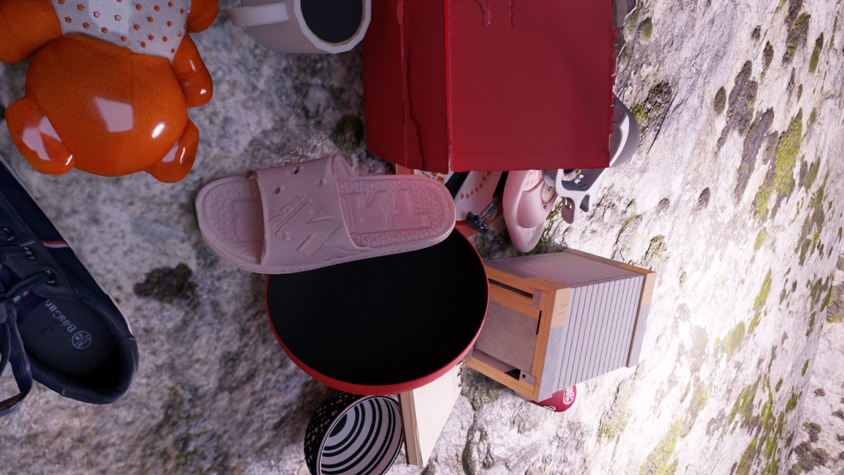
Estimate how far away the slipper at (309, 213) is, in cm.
54.2
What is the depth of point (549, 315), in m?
0.78
